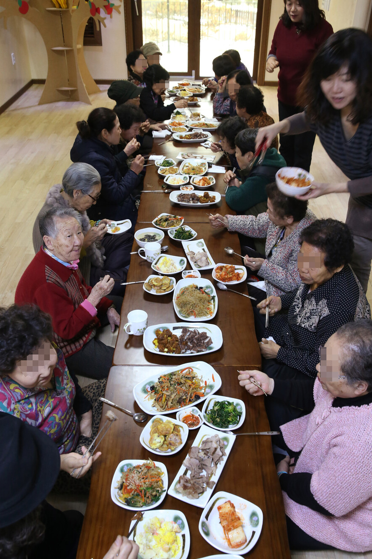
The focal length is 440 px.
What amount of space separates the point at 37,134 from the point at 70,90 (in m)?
1.73

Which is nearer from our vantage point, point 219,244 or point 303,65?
point 219,244

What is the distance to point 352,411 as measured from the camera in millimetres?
1460

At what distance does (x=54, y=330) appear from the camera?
7.16 ft

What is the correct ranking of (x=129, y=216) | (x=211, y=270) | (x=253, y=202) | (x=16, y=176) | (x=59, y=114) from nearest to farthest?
(x=211, y=270) < (x=253, y=202) < (x=129, y=216) < (x=16, y=176) < (x=59, y=114)

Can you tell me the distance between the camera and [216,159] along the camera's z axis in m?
3.87

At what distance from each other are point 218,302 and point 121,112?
2.42 meters

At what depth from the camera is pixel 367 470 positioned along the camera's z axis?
4.42 ft

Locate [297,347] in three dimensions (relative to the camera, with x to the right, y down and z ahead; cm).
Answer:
(55, 33, 217)

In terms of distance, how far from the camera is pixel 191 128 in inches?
178

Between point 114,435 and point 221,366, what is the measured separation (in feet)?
1.71

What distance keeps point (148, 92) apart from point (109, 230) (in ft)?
7.63

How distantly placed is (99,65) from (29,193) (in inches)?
189

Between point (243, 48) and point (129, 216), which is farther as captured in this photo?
point (243, 48)

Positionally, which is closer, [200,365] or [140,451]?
[140,451]

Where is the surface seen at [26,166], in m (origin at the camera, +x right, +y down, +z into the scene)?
(-2.10, -1.48, 5.76)

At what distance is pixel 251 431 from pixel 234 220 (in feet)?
4.91

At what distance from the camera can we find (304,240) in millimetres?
2040

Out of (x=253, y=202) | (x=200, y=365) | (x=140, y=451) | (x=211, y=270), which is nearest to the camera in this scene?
(x=140, y=451)

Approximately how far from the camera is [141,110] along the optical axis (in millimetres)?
4125

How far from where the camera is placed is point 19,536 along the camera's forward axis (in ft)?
3.65

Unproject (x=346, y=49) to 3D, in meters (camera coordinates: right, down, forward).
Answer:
(0.67, -0.96, 1.83)

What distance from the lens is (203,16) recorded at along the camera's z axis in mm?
8331
